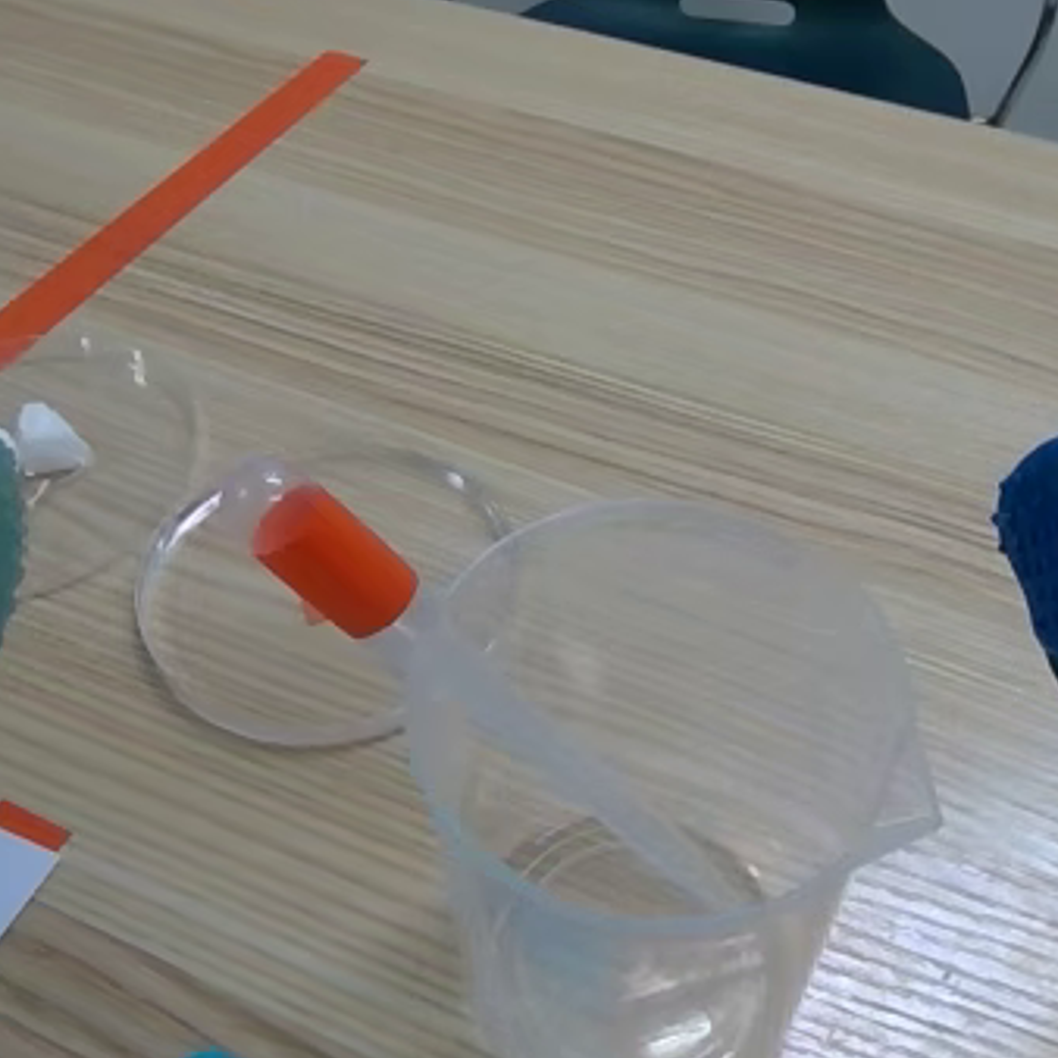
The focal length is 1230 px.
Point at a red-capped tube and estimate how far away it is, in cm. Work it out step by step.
Position in the image: (333, 561)
Edge pixels: (269, 509), (396, 620)
Span in pixels = √((396 − 269)² + (620 − 509)²) = 169 px
Actual span ≈ 2.3 cm
Depth = focal length × actual span ÷ span in pixels = 1230 × 2.3 ÷ 169 = 16.7 cm
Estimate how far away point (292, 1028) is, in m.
0.234
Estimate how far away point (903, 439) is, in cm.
36.0
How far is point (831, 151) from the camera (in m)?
0.470
